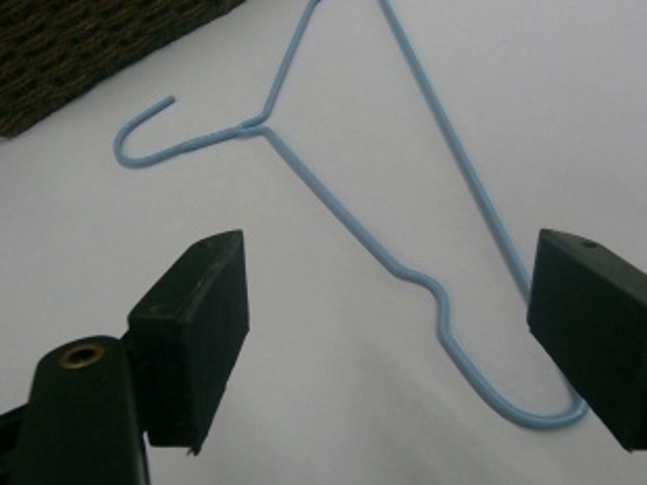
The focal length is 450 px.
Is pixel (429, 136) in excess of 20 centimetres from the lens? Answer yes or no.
yes
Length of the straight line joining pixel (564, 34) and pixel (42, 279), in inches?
13.1 inches
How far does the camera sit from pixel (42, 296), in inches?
Roughly 9.7 inches.
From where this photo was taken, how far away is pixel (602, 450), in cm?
Somewhere near 15.0 centimetres.
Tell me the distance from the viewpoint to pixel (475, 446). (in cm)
16.0 centimetres from the camera.
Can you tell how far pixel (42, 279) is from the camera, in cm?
25.2 centimetres.
